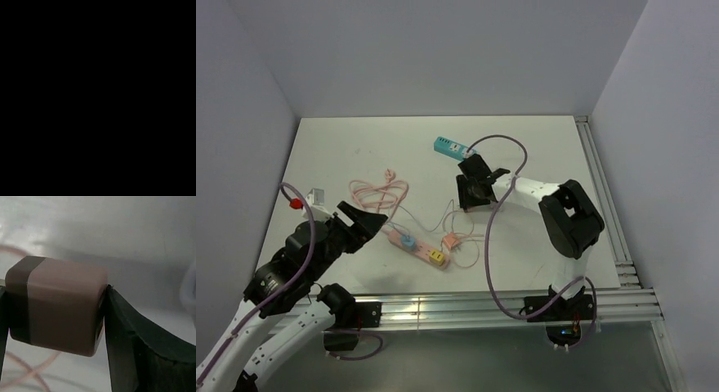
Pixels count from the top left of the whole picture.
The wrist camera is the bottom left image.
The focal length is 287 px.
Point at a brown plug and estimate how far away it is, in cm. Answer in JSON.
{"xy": [60, 308], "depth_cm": 12.6}
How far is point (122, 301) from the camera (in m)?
0.12
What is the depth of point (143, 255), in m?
0.17
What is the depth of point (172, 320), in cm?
18.3
